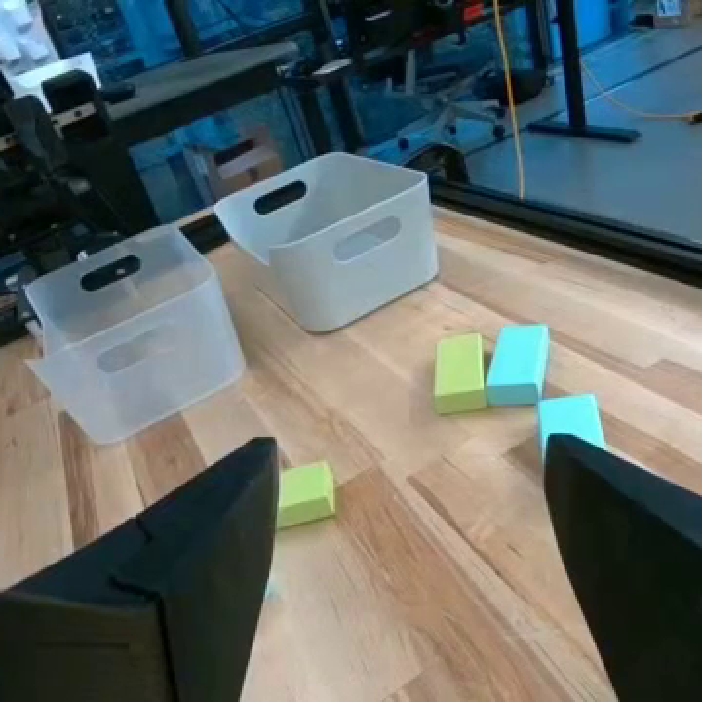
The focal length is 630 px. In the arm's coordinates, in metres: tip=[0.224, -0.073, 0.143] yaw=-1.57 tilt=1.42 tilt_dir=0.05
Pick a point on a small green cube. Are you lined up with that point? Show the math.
Small green cube: at (305, 486)
Spot straight below the gripper: below the image
Error right in the image ≈ -0.083 m
Error up in the image ≈ 0.171 m
Image right, in the arm's axes = (cos(yaw), sin(yaw)) = (cos(-1.57), sin(-1.57)) = (0.001, -1.000)
Image up, in the arm's axes = (-sin(yaw), cos(yaw)) = (1.000, 0.001)
Move = error right * image right + error up * image up = -0.083 * (0.001, -1.000) + 0.171 * (1.000, 0.001) = (0.171, 0.083) m
Goal = tip + move = (0.224, -0.073) + (0.171, 0.083) = (0.395, 0.010) m
Length of the move = sqrt(0.171^2 + 0.083^2) = 0.190 m
Lined up (within 0.02 m)? 0.190 >= 0.02, so no
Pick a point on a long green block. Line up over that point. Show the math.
Long green block: at (461, 357)
Spot straight below the gripper: below the image
Error right in the image ≈ 0.013 m
Error up in the image ≈ 0.255 m
Image right, in the arm's axes = (cos(yaw), sin(yaw)) = (cos(-1.57), sin(-1.57)) = (0.001, -1.000)
Image up, in the arm's axes = (-sin(yaw), cos(yaw)) = (1.000, 0.001)
Move = error right * image right + error up * image up = 0.013 * (0.001, -1.000) + 0.255 * (1.000, 0.001) = (0.255, -0.013) m
Goal = tip + move = (0.224, -0.073) + (0.255, -0.013) = (0.479, -0.086) m
Length of the move = sqrt(0.255^2 + (-0.013)^2) = 0.255 m
Lined up before the move (within 0.02 m)? 0.255 >= 0.02, so no
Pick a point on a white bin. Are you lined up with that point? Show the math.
White bin: at (141, 342)
Spot straight below the gripper: below the image
Error right in the image ≈ -0.191 m
Error up in the image ≈ 0.288 m
Image right, in the arm's axes = (cos(yaw), sin(yaw)) = (cos(-1.57), sin(-1.57)) = (0.001, -1.000)
Image up, in the arm's axes = (-sin(yaw), cos(yaw)) = (1.000, 0.001)
Move = error right * image right + error up * image up = -0.191 * (0.001, -1.000) + 0.288 * (1.000, 0.001) = (0.288, 0.191) m
Goal = tip + move = (0.224, -0.073) + (0.288, 0.191) = (0.512, 0.118) m
Length of the move = sqrt(0.288^2 + 0.191^2) = 0.346 m
Lined up (within 0.02 m)? 0.346 >= 0.02, so no
